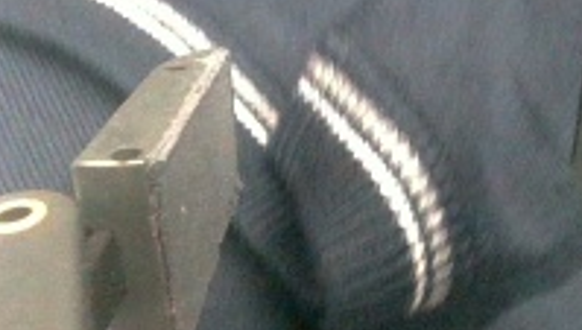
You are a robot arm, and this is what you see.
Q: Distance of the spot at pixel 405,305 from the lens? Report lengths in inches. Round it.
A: 5 in
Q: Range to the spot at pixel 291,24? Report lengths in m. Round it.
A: 0.16 m
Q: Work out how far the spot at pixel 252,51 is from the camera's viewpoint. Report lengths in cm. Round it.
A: 15 cm
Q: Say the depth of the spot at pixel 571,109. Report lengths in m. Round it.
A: 0.14 m
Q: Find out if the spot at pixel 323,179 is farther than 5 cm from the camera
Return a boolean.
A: true
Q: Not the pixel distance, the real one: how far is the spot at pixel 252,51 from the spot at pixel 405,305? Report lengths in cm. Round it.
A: 7 cm
